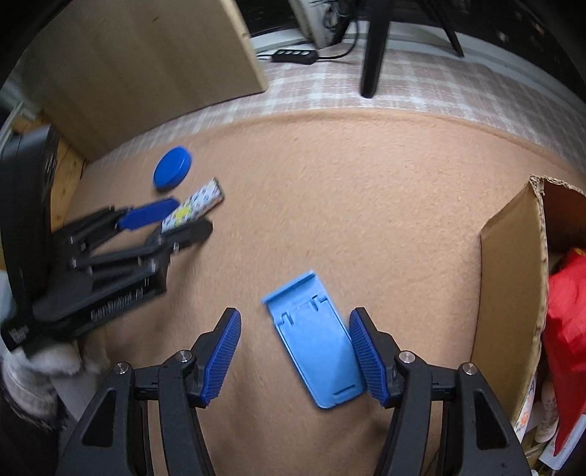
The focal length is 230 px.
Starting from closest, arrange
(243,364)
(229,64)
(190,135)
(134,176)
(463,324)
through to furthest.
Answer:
(463,324), (243,364), (229,64), (190,135), (134,176)

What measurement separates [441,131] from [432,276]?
114 millimetres

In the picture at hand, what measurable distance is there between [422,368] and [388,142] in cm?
14.6

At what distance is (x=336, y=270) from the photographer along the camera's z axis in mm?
132

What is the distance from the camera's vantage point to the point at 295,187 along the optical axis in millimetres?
154

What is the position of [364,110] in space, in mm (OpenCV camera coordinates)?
(59, -119, 154)

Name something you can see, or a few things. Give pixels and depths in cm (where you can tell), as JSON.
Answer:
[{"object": "tan blanket", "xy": [348, 183], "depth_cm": 14.2}, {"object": "cardboard box", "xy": [513, 293]}, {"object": "light blue plastic stand", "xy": [315, 341], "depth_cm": 12.1}]

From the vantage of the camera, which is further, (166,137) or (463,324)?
(166,137)

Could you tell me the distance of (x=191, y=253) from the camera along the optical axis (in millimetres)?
171

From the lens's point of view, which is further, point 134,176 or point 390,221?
point 134,176

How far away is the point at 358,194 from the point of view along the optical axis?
0.139 m

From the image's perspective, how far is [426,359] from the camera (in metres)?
0.102

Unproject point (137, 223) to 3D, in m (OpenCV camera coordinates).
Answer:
(-0.132, -0.025, 0.157)

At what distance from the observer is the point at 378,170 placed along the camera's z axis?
138 mm

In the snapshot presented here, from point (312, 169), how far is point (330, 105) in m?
0.077

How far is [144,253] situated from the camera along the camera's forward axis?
0.360ft

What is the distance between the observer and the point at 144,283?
0.099m

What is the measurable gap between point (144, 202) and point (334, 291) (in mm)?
230
